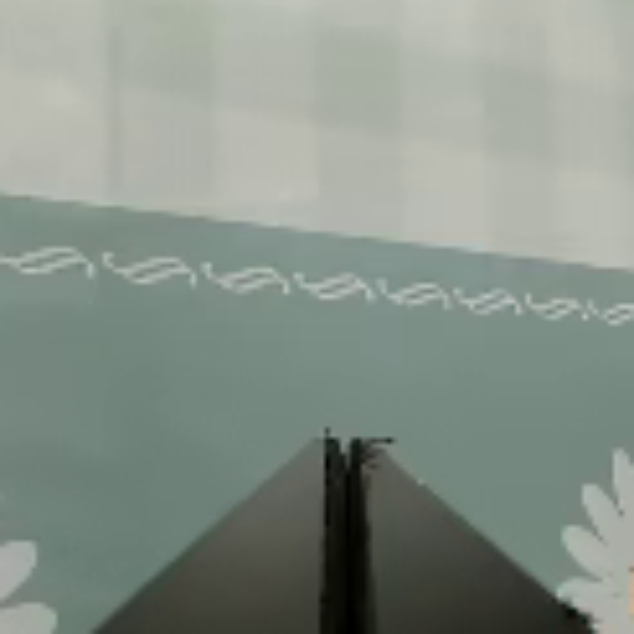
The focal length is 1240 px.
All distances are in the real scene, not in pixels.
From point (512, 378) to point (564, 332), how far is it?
0.116ft

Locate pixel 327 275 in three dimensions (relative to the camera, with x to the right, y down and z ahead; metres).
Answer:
(0.004, -0.014, 0.431)

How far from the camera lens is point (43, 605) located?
0.354m

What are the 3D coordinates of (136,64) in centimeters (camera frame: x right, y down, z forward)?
(-5.9, -8.2, 40.4)

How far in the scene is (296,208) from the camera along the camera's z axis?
1.408 ft

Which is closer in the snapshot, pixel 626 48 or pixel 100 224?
pixel 100 224

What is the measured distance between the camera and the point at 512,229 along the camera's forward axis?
486mm

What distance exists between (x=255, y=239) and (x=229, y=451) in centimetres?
7.2

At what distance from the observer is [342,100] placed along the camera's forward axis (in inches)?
17.68

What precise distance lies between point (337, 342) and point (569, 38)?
18.9 cm

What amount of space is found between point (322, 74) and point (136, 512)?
17.2 cm

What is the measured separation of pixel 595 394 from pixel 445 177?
0.352 feet

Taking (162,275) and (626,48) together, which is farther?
(626,48)

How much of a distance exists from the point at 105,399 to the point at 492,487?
15.5cm

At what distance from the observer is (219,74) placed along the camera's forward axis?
42.1 cm

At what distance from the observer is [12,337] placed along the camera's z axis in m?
0.364

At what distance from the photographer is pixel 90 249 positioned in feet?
1.256

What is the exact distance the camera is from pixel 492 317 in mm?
471

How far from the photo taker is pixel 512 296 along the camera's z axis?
479 mm

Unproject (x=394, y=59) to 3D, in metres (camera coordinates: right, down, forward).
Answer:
(0.029, -0.098, 0.467)

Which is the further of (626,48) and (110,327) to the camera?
(626,48)
